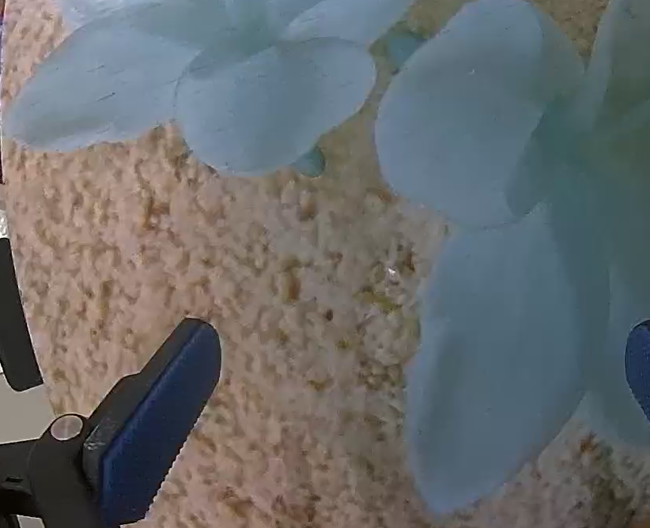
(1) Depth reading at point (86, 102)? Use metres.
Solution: 0.167
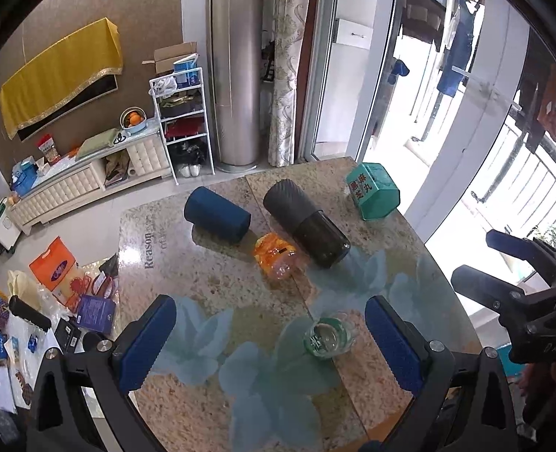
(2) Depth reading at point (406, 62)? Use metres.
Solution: 1.516
